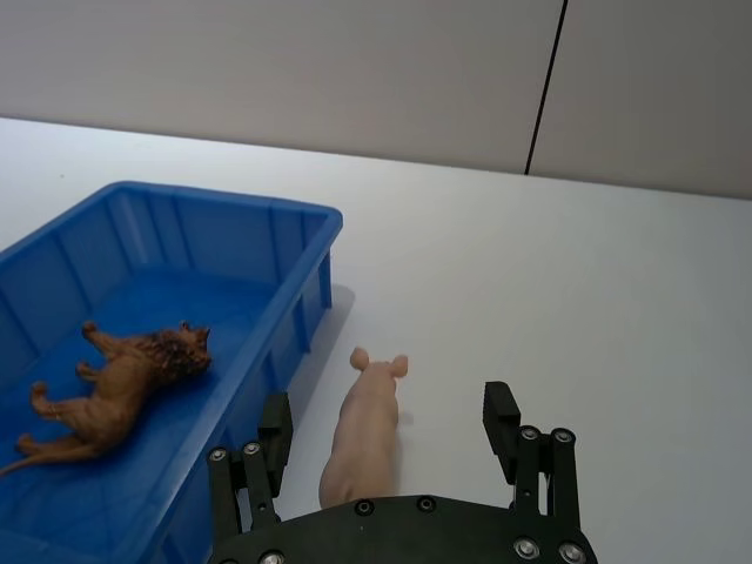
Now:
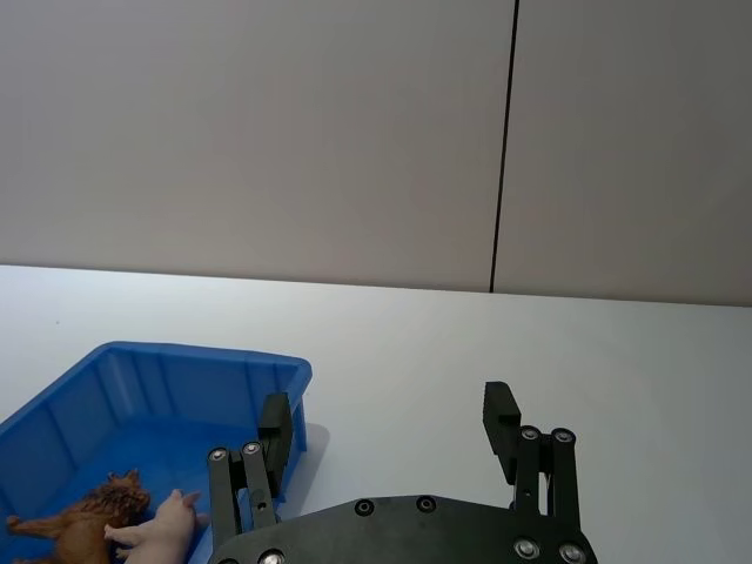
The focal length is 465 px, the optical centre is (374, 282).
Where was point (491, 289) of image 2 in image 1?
[527, 171]
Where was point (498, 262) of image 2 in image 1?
[539, 141]
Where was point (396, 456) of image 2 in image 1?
[425, 320]
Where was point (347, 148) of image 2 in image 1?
out of view
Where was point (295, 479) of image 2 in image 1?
[320, 334]
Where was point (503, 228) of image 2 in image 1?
[550, 101]
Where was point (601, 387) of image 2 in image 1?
[642, 270]
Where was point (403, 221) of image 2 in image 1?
[439, 87]
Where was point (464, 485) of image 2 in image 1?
[497, 351]
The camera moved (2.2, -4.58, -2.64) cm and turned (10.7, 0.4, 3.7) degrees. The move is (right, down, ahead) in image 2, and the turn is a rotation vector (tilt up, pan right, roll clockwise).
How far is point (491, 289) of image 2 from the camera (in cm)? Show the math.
In image 1: (527, 171)
Lens distortion: small
Corrected for the turn = (527, 171) rotated by (-10.7, -0.4, -3.7) degrees = (515, 251)
Parallax in y = 251 − 289 = -38 px
Pixels from centre = 251 − 282 = -31 px
Depth = (focal length × move down − pixels from centre × move ahead) ÷ parallax = (465 × (-4.58) − (-31) × (-2.64)) ÷ (-38) = (-2129.7 − 81.84) ÷ (-38) = -2211.54 ÷ (-38) = 58.2 cm
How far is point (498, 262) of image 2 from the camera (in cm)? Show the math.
In image 1: (539, 141)
Lens distortion: small
Corrected for the turn = (539, 141) rotated by (-10.7, -0.4, -3.7) degrees = (523, 222)
Parallax in y = 222 − 262 = -40 px
Pixels from centre = 222 − 282 = -60 px
Depth = (focal length × move down − pixels from centre × move ahead) ÷ parallax = (465 × (-4.58) − (-60) × (-2.64)) ÷ (-40) = (-2129.7 − 158.4) ÷ (-40) = -2288.1 ÷ (-40) = 57.2 cm
